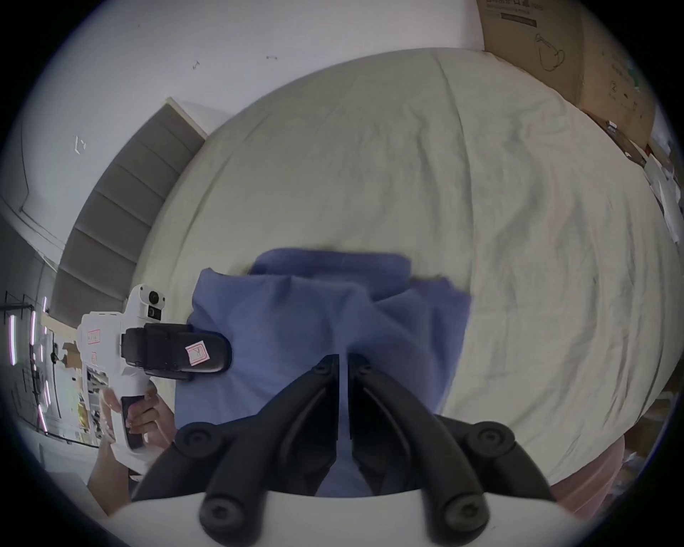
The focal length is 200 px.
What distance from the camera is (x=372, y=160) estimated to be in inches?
8.34

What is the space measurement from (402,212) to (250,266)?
17.4 centimetres

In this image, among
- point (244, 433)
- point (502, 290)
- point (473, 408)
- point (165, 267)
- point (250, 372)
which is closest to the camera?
point (244, 433)

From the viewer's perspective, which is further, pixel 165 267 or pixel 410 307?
pixel 165 267

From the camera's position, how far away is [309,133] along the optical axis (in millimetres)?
294

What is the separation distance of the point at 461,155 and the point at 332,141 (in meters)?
0.18

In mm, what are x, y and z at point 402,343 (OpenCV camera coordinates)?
(41, 47, 129)

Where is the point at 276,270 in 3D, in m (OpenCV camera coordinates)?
(-0.065, -0.003, 0.197)

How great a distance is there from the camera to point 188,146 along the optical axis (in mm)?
718

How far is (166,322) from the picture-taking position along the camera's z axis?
0.861 ft

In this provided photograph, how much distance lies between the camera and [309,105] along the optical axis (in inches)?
14.42

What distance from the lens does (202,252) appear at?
280 millimetres

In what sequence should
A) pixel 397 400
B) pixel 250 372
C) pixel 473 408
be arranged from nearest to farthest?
pixel 397 400 < pixel 473 408 < pixel 250 372

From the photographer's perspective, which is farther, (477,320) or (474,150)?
(474,150)

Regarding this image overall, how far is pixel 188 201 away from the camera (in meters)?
0.42

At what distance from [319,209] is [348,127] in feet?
0.55

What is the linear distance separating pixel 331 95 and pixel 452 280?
48.3 centimetres

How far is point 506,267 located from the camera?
0.405 ft

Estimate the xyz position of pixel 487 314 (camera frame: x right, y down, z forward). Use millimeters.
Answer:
(104, 29, 119)

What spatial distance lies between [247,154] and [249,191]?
0.16 metres

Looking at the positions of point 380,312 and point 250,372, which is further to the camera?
point 250,372

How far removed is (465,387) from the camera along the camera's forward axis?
0.11 m

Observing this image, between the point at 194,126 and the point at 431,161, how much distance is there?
1.29m
